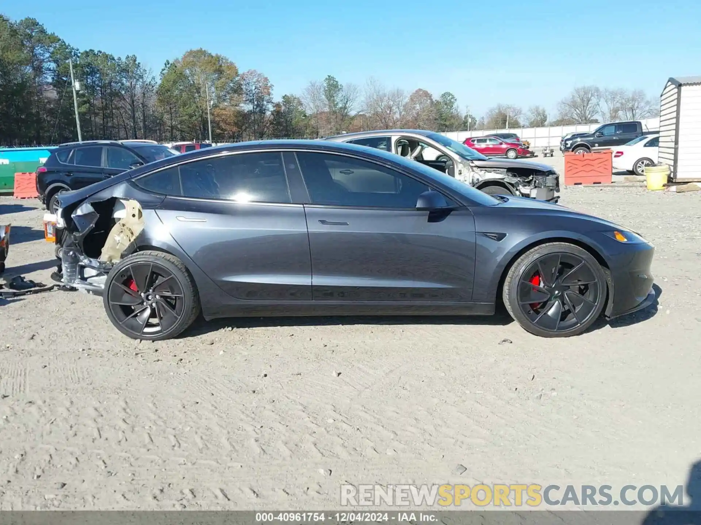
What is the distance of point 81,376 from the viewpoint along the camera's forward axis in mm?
4012

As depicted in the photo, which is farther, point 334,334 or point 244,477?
point 334,334

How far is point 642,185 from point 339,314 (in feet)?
51.0

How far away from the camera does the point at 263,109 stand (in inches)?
2625

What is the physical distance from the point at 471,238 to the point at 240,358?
6.65ft

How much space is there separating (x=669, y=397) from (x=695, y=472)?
0.82m

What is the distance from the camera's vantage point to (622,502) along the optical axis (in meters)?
2.59

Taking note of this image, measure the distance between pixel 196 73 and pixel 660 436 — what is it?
227ft

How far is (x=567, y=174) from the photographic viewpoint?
18281mm

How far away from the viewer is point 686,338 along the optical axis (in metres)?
4.40

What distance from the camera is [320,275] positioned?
4418 mm

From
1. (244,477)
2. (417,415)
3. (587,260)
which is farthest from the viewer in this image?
(587,260)

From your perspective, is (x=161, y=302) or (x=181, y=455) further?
(x=161, y=302)

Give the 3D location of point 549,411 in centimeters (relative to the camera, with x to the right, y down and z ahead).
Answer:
(121, 91, 338)

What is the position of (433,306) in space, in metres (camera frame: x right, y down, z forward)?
(0.66, 0.35, 4.42)

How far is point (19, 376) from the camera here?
4043 mm

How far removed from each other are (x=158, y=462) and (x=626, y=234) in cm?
387

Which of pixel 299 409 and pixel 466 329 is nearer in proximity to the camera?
pixel 299 409

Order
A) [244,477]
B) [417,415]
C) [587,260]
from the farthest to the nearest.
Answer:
[587,260]
[417,415]
[244,477]

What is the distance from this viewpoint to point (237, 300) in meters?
4.50

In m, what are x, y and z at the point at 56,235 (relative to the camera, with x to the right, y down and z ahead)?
(-2.73, -0.25, 5.16)

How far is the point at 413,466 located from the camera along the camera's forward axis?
9.46 ft

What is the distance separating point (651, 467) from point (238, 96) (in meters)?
68.3
